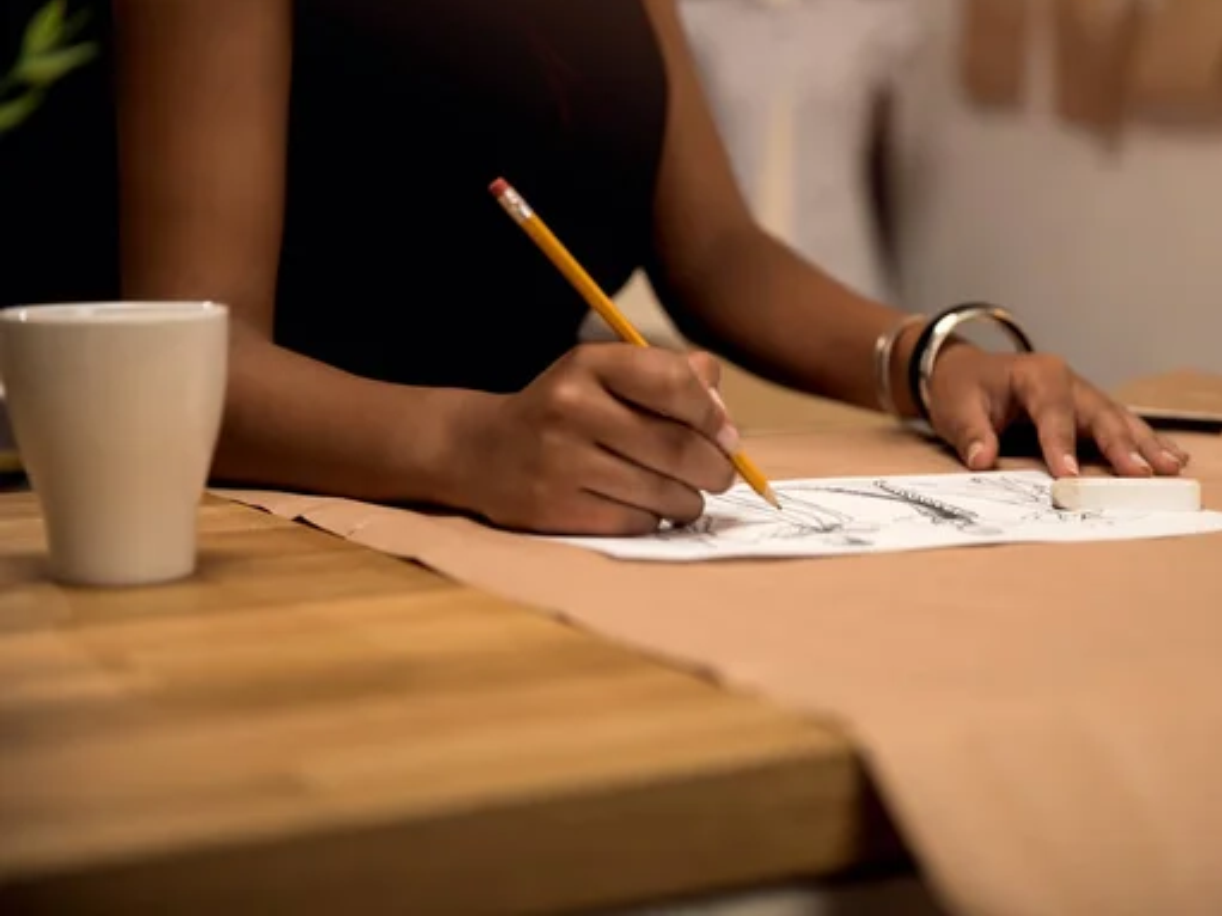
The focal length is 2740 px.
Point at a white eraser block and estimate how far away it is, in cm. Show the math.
Pixel: (1127, 493)
Opposite edges: (1053, 493), (1199, 496)
Apparent size = √((1199 - 1053)² + (496 - 493)²) = 146 px
True size ≈ 6.1 cm
Distance = focal length × true size / apparent size = 2740 × 6.1 / 146 = 114.5 cm
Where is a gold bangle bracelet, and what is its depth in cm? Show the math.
Pixel: (945, 338)
Opposite edges: (912, 376), (1007, 312)
Apparent size = √((1007 - 912)² + (376 - 312)²) = 115 px
True size ≈ 5.9 cm
Distance = focal length × true size / apparent size = 2740 × 5.9 / 115 = 140.6 cm
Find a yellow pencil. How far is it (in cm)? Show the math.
Pixel: (601, 302)
Opposite edges: (493, 182), (780, 508)
Apparent size = √((780 - 493)² + (508 - 182)²) = 434 px
True size ≈ 17.9 cm
Distance = focal length × true size / apparent size = 2740 × 17.9 / 434 = 113.0 cm
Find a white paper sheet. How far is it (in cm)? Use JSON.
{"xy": [902, 522], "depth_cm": 110.2}
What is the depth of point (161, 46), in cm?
127.3
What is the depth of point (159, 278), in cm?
126.9
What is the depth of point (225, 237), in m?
1.28
